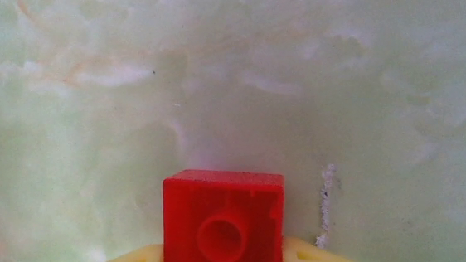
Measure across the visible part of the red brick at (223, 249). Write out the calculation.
True size ≈ 3.1 cm
Edges: (163, 249), (282, 249)
Apparent size = 282 − 163 = 119 px
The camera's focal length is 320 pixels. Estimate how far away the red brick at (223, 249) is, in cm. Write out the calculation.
Distance from the camera = focal length × true size ÷ apparent size = 320 × 3.1 ÷ 119 = 8.3 cm
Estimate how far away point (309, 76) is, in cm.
10.0
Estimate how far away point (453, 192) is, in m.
0.091
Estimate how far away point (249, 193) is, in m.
0.082
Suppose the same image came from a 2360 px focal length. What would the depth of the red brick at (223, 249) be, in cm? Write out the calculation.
Distance from the camera = focal length × true size ÷ apparent size = 2360 × 3.1 ÷ 119 = 61.5 cm
